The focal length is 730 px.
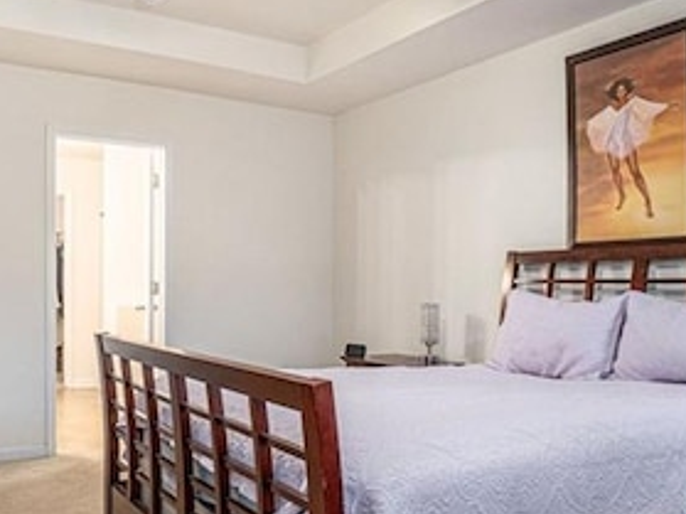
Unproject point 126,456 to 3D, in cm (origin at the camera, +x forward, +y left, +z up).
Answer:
(289, 88, -81)

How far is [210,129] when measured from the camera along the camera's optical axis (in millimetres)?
5488

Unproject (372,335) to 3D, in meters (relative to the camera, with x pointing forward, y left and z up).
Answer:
(5.59, -0.22, -0.62)

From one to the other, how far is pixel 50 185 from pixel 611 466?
4.04 metres

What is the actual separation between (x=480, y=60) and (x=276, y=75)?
1.36m

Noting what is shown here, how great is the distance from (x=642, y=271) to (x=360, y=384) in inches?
63.1

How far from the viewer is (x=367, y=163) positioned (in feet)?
18.6

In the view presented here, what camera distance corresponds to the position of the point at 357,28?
4.58 metres

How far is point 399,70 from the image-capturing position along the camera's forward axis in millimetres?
4805

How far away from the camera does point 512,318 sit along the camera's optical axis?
3745 mm

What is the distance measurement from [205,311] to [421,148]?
6.54 feet

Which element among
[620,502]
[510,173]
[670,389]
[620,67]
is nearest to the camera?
[620,502]

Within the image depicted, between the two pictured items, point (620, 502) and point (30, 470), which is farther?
point (30, 470)

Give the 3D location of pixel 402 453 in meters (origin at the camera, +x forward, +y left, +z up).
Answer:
(1.74, -0.14, -0.48)

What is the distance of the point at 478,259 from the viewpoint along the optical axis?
4624 mm

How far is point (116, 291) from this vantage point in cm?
715

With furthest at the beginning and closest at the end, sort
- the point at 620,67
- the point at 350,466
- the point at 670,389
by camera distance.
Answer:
the point at 620,67 → the point at 670,389 → the point at 350,466

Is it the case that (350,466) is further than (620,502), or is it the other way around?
(620,502)

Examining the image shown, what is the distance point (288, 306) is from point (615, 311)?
117 inches

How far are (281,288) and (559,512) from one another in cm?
409

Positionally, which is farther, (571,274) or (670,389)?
(571,274)

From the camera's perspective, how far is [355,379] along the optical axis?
3.08m

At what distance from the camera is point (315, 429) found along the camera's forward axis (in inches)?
59.2
